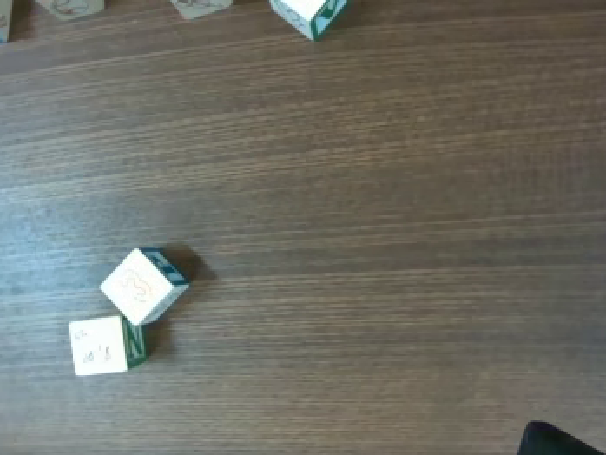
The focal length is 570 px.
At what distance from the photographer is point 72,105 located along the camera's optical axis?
32.6 cm

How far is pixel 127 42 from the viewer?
0.324 m

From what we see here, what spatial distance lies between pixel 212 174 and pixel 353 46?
10.4cm

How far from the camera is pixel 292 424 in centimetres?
30.5

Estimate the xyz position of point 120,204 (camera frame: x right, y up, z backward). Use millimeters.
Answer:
(-107, 14, -320)

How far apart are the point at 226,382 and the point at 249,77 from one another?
0.562 ft

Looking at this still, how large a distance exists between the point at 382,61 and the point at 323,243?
10.3 cm

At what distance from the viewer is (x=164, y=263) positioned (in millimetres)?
301

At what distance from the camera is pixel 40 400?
0.319 metres

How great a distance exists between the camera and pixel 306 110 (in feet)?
1.025

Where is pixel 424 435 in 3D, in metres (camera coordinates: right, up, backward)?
(0.063, -0.108, -0.299)

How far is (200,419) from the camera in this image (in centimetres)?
31.0

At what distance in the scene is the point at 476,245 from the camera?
301 millimetres

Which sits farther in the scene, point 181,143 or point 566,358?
point 181,143

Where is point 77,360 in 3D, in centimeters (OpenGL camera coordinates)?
(-12.0, -7.1, -28.7)

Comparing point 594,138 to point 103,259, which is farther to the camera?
point 103,259

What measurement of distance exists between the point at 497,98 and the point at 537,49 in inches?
1.22

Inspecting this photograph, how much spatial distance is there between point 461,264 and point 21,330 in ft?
0.837

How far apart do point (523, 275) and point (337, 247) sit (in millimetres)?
95

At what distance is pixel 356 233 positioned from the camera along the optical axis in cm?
30.7

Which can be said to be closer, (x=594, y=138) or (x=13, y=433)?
(x=594, y=138)
